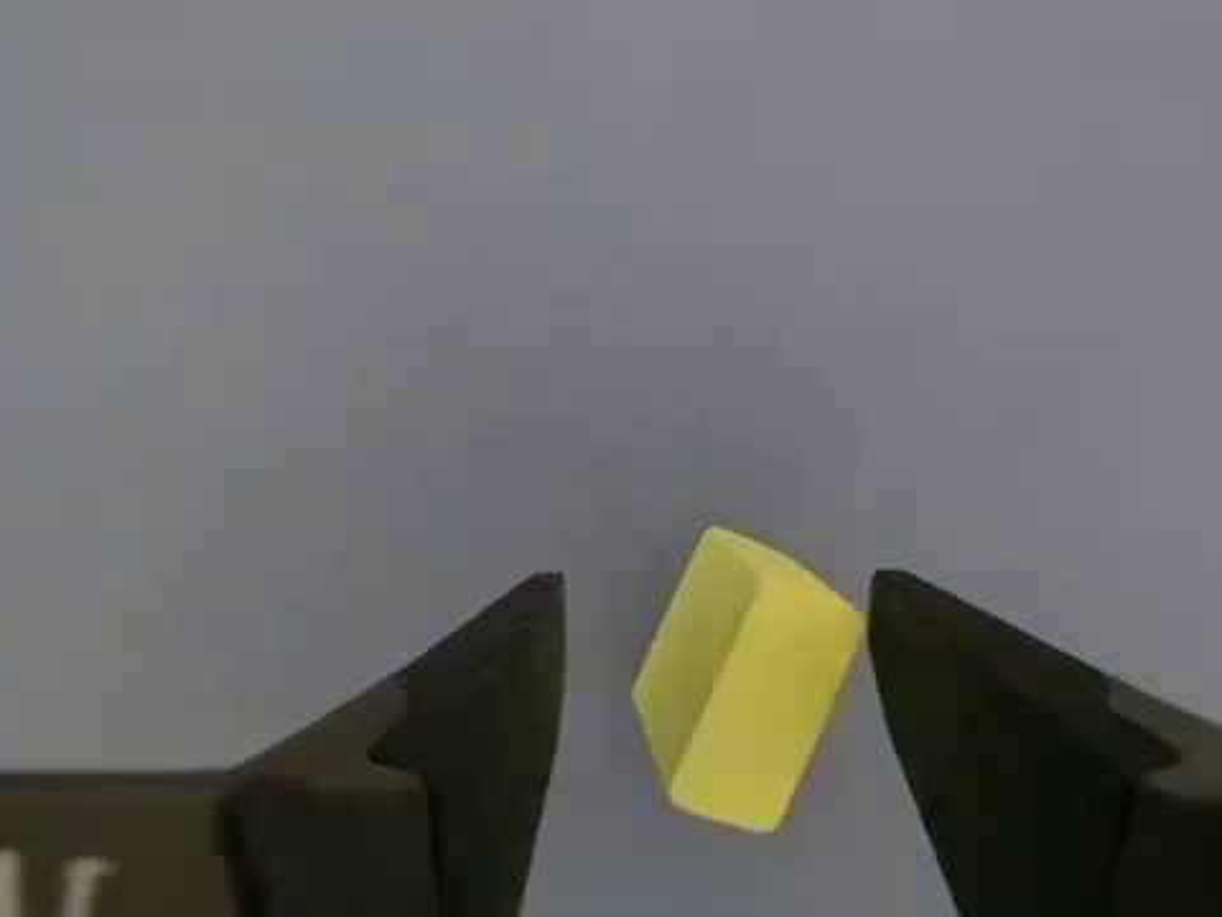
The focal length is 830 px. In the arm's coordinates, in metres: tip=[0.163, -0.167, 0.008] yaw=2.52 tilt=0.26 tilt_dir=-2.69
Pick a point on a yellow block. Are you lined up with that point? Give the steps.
Yellow block: pixel (744, 673)
Going straight down, the gripper lands at: (714, 603)
Error right in the picture ≈ 0.000 m
Error up in the picture ≈ -0.004 m
Picture right, in the arm's axes = (cos(yaw), sin(yaw)) = (cos(2.52), sin(2.52)) = (-0.813, 0.582)
Picture up, in the arm's axes = (-sin(yaw), cos(yaw)) = (-0.582, -0.813)
Move = error right * picture right + error up * picture up = 0.000 * (-0.813, 0.582) + (-0.004) * (-0.582, -0.813) = (0.002, 0.003) m
Target = tip + move = (0.163, -0.167) + (0.002, 0.003) = (0.165, -0.164) m
Distance to move = sqrt(0.002^2 + 0.003^2) = 0.004 m
Lined up (within 0.02 m)? 0.004 < 0.02, so yes
